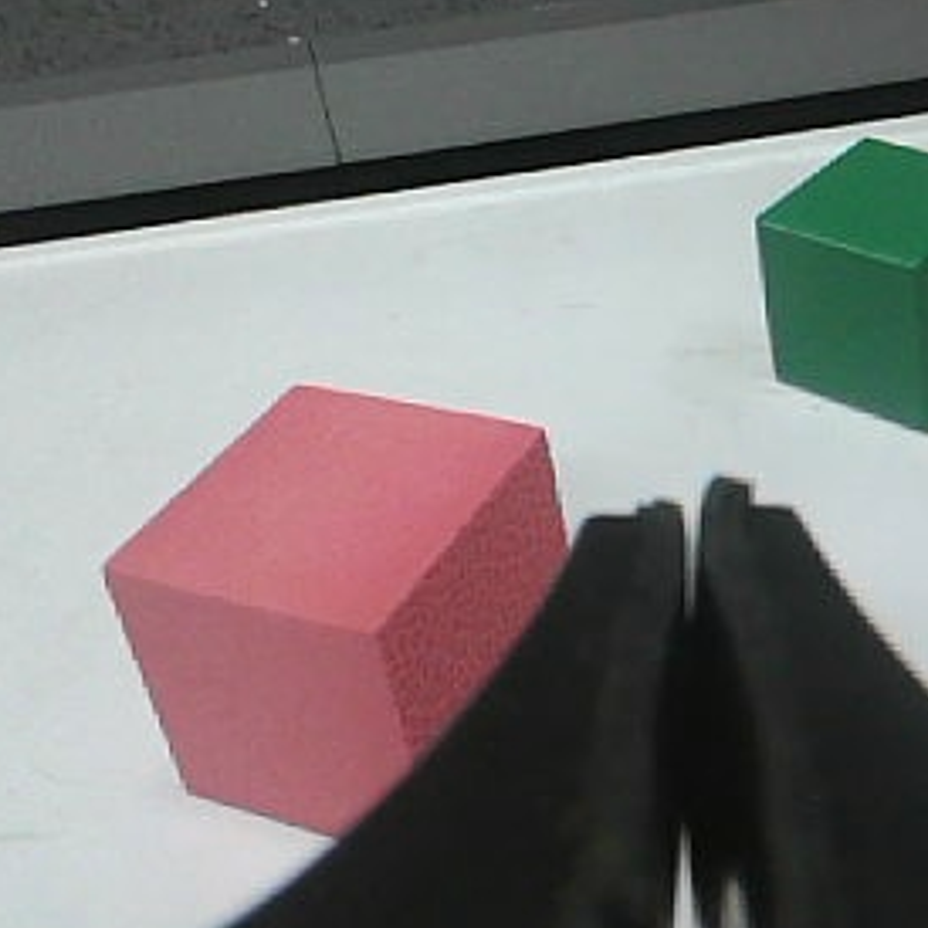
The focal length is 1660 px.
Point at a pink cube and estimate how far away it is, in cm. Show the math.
Pixel: (333, 594)
Endpoints: (169, 748), (515, 424)
Span in pixels = sqrt((515 - 169)^2 + (748 - 424)^2) = 474 px
True span ≈ 9.2 cm
Distance from the camera = focal length * true span / span in pixels = 1660 * 9.2 / 474 = 32.2 cm
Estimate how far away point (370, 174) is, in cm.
55.9
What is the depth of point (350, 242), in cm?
52.6
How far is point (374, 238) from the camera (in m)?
0.526
